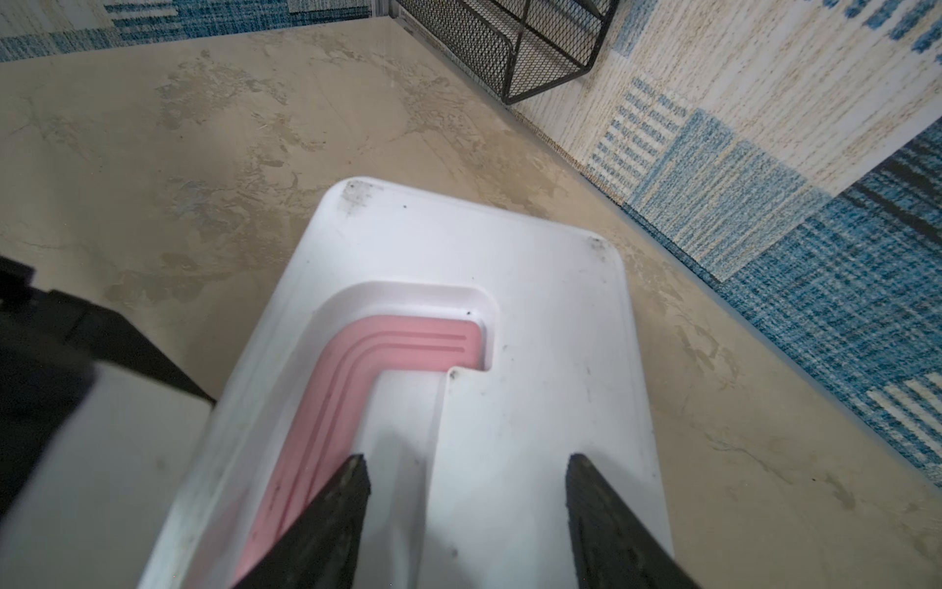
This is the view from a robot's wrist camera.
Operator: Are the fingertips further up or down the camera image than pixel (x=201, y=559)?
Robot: up
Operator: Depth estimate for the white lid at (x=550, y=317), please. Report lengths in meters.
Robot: 0.128 metres
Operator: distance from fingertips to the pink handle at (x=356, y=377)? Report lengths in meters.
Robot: 0.048 metres
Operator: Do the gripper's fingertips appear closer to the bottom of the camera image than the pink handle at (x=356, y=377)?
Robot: yes
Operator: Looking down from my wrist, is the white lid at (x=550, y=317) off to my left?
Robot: no
